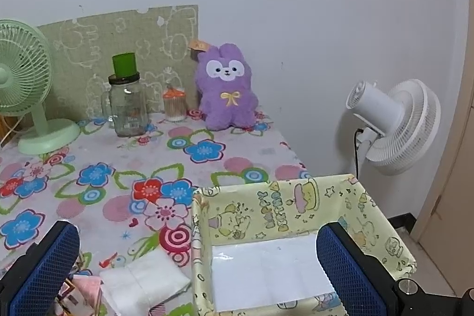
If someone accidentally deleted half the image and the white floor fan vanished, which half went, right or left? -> right
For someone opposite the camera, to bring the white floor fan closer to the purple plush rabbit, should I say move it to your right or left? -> right
